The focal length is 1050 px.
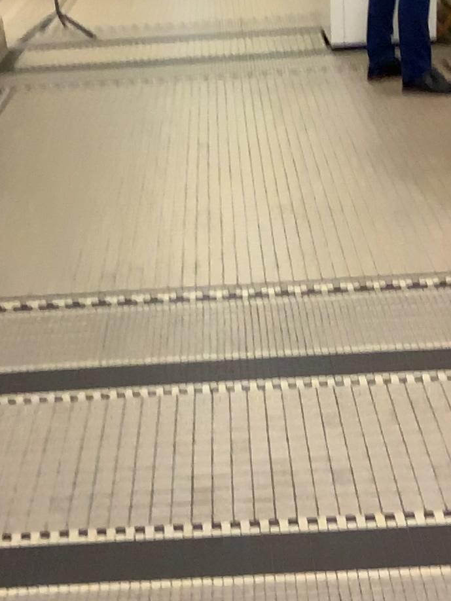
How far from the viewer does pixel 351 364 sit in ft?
8.89

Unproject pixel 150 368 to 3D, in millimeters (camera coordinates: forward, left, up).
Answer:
(2749, 194, -175)

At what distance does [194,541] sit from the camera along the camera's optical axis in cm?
216

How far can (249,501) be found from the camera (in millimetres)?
2260

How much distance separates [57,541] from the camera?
219 cm

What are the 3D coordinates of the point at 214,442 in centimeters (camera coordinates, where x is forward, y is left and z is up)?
(245, 3, -32)

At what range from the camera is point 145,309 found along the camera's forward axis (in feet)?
10.0

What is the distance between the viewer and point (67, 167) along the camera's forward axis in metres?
4.10

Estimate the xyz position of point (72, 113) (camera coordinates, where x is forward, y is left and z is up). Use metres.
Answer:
(4.69, 0.70, 0.85)

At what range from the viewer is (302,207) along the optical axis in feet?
11.8

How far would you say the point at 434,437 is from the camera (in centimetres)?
242

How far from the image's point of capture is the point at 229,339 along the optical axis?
287 cm
